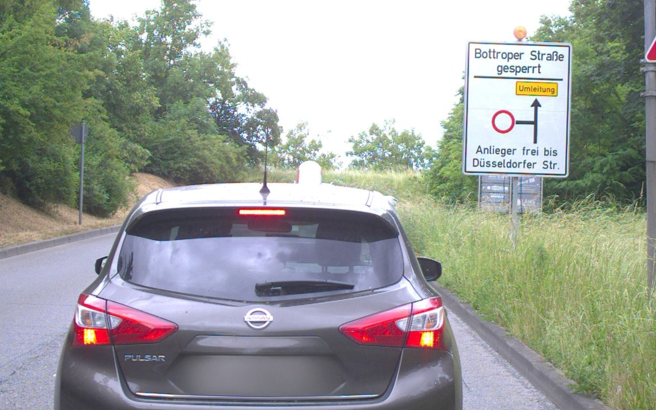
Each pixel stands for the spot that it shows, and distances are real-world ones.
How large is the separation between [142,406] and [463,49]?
17042 mm

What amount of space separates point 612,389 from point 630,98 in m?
26.8

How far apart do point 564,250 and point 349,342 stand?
1031 centimetres

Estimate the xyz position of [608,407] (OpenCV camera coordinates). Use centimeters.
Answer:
(181, 130, 963)

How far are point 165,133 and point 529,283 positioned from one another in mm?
58653

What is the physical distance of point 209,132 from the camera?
7337 cm

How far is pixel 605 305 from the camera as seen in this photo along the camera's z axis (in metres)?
10.0

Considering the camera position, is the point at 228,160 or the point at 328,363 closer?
the point at 328,363

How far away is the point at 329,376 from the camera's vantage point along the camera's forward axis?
6.09m

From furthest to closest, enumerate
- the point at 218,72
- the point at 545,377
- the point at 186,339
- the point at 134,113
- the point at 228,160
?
the point at 218,72, the point at 228,160, the point at 134,113, the point at 545,377, the point at 186,339

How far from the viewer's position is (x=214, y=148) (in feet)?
239

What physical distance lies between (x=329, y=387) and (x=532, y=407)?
4.76 m

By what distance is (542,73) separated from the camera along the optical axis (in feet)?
73.5

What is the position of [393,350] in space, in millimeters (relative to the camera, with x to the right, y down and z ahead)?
(269, 593, 6149)

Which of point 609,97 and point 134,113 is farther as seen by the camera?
point 134,113

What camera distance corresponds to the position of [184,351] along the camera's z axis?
6.03 metres

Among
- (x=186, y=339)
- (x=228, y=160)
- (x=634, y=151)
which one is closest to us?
(x=186, y=339)

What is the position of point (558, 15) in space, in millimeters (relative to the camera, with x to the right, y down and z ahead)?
(7392, -6028, 47983)

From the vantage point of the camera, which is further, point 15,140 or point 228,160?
point 228,160

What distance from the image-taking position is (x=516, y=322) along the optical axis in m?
14.5

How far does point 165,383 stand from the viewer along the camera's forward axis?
602 cm

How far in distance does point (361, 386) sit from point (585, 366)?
4155 millimetres

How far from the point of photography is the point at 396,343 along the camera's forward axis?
20.3 feet
